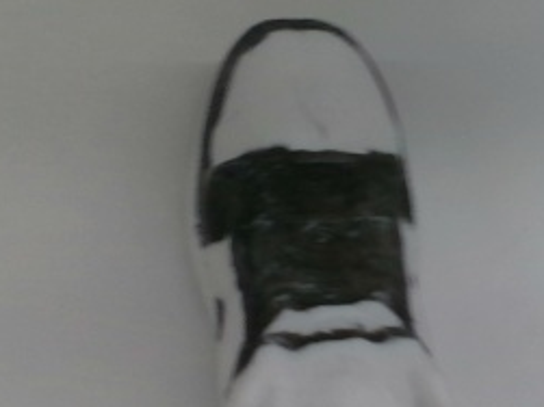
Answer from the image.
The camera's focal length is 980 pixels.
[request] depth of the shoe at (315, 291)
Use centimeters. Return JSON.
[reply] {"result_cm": 20.6}
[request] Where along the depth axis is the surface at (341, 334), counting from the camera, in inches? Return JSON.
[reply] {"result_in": 7.8}
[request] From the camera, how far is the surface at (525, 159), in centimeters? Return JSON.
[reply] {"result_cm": 26.2}
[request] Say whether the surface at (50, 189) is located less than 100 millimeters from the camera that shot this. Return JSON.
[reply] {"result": false}
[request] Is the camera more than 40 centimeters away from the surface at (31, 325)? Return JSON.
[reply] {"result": false}
